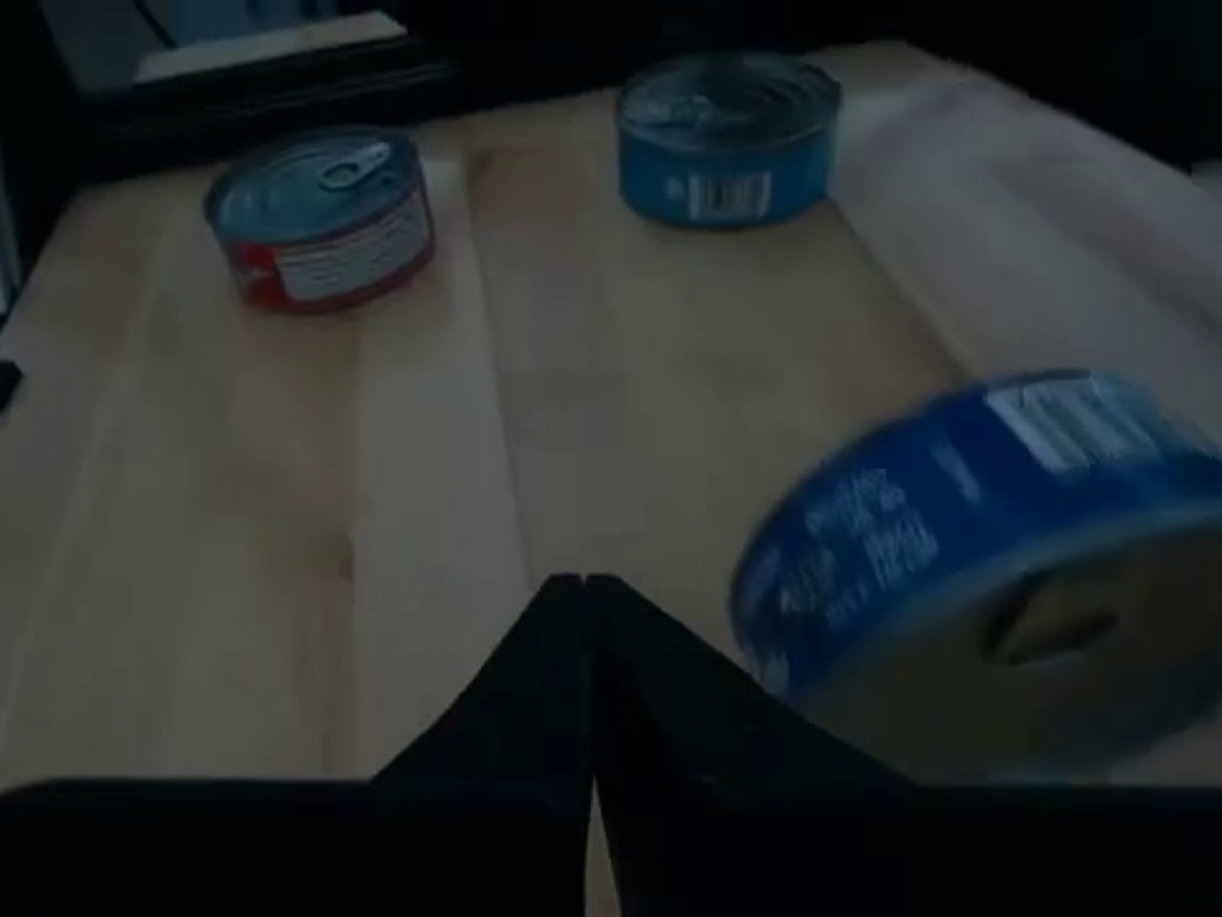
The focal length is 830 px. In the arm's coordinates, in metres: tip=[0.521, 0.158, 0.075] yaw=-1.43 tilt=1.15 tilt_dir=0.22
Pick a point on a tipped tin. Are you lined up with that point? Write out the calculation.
Tipped tin: at (1009, 566)
Spot straight below the gripper: (626, 833)
Gap right in the image ≈ 0.054 m
Gap up in the image ≈ 0.000 m
Image right, in the arm's axes = (cos(yaw), sin(yaw)) = (cos(-1.43), sin(-1.43)) = (0.140, -0.990)
Image up, in the arm's axes = (-sin(yaw), cos(yaw)) = (0.990, 0.140)
Move = gap right × image right + gap up × image up = 0.054 × (0.140, -0.990) + 0.000 × (0.990, 0.140) = (0.008, -0.053) m
Goal = tip + move = (0.521, 0.158) + (0.008, -0.053) = (0.529, 0.105) m
Distance to move = √(0.008² + (-0.053)²) = 0.054 m
Lined up (within 0.02 m)? 0.054 ≥ 0.02, so no
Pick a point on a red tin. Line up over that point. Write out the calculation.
Red tin: at (322, 220)
Spot straight below the gripper: (626, 833)
Gap right in the image ≈ -0.084 m
Gap up in the image ≈ 0.202 m
Image right, in the arm's axes = (cos(yaw), sin(yaw)) = (cos(-1.43), sin(-1.43)) = (0.140, -0.990)
Image up, in the arm's axes = (-sin(yaw), cos(yaw)) = (0.990, 0.140)
Move = gap right × image right + gap up × image up = -0.084 × (0.140, -0.990) + 0.202 × (0.990, 0.140) = (0.188, 0.111) m
Goal = tip + move = (0.521, 0.158) + (0.188, 0.111) = (0.709, 0.269) m
Distance to move = √(0.188² + 0.111²) = 0.218 m
Lined up before moving (within 0.02 m)? 0.218 ≥ 0.02, so no
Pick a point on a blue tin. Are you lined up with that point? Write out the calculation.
Blue tin: at (724, 133)
Spot straight below the gripper: (626, 833)
Gap right in the image ≈ 0.061 m
Gap up in the image ≈ 0.228 m
Image right, in the arm's axes = (cos(yaw), sin(yaw)) = (cos(-1.43), sin(-1.43)) = (0.140, -0.990)
Image up, in the arm's axes = (-sin(yaw), cos(yaw)) = (0.990, 0.140)
Move = gap right × image right + gap up × image up = 0.061 × (0.140, -0.990) + 0.228 × (0.990, 0.140) = (0.234, -0.028) m
Goal = tip + move = (0.521, 0.158) + (0.234, -0.028) = (0.755, 0.130) m
Distance to move = √(0.234² + (-0.028)²) = 0.236 m
Lined up (within 0.02 m)? 0.236 ≥ 0.02, so no
